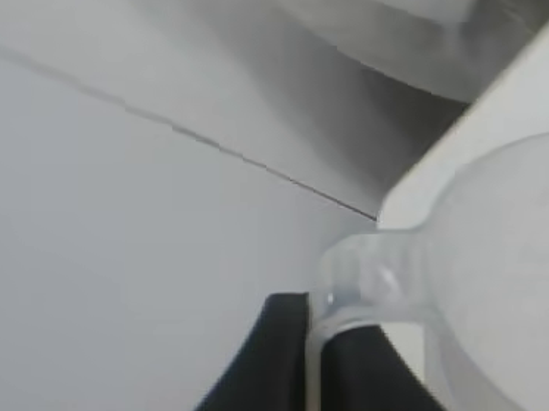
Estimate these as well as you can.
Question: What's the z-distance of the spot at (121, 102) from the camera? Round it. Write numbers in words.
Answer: seventy-one centimetres

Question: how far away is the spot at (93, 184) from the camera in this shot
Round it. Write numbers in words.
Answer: sixty-five centimetres

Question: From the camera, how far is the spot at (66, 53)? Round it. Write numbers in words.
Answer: seventy-two centimetres

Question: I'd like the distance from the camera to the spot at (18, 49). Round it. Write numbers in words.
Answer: sixty-nine centimetres

